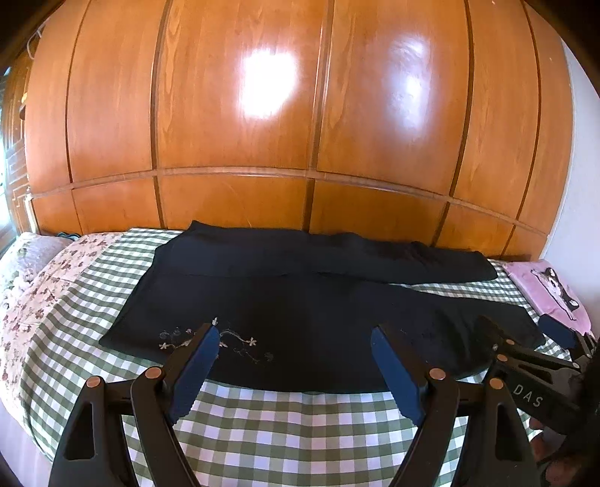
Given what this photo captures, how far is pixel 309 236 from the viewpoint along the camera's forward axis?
522 millimetres

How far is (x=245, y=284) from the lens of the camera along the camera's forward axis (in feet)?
1.221

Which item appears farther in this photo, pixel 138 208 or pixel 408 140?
pixel 138 208

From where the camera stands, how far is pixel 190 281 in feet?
1.197

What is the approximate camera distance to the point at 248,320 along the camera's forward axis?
30.9cm

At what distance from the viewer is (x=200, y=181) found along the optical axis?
0.498 meters

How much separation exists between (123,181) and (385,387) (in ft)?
2.387

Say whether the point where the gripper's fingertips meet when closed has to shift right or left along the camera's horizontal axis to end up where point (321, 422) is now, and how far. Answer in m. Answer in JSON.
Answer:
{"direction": "right", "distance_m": 0.028}

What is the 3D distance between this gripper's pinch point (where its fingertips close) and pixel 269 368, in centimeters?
15.7

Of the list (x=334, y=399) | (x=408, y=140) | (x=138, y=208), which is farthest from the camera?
(x=138, y=208)

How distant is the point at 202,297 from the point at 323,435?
0.262 meters

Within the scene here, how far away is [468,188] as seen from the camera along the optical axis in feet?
1.624

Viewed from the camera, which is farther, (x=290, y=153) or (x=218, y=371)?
(x=290, y=153)

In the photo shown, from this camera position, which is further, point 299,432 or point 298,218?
point 298,218

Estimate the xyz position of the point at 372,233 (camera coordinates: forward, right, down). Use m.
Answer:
(0.579, 0.200, -0.069)

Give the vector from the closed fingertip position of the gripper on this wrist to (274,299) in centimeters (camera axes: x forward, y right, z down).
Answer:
(21.7, -3.2, 2.5)

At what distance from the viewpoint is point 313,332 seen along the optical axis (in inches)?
11.91

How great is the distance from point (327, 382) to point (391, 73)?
592 mm

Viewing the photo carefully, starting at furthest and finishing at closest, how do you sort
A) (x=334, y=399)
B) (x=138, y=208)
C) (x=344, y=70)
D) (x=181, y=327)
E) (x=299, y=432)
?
1. (x=138, y=208)
2. (x=344, y=70)
3. (x=181, y=327)
4. (x=334, y=399)
5. (x=299, y=432)

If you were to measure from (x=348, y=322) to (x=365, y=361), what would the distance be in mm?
68

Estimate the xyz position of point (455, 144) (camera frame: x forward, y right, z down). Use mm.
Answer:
(430, 406, -297)

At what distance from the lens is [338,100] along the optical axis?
39.9 cm

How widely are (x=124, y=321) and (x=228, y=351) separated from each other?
0.585 feet

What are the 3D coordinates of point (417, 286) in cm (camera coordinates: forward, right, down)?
(41.5, 24.2, 5.2)

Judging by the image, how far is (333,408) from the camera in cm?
21.7

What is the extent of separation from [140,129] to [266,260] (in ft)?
1.526

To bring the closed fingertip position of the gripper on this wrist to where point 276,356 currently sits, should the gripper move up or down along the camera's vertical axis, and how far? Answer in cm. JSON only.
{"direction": "down", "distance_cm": 8.4}
